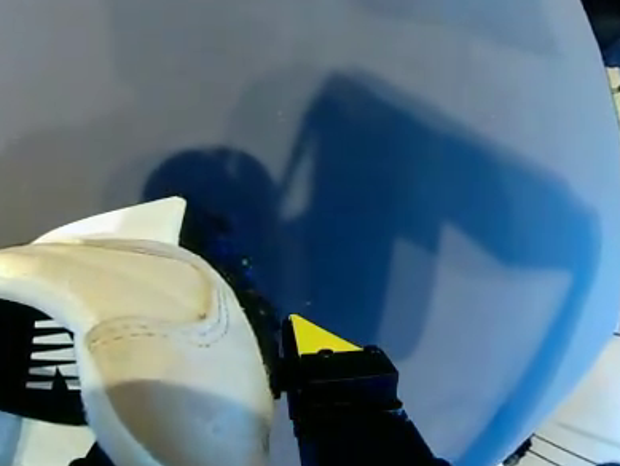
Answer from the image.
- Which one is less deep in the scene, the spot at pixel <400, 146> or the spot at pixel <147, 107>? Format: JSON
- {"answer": "spot at pixel <147, 107>"}
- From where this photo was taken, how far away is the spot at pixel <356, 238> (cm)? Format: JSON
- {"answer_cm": 19.9}
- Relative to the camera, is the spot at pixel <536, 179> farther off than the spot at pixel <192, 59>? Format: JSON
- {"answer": true}
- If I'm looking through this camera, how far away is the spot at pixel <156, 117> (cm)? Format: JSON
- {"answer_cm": 15.1}
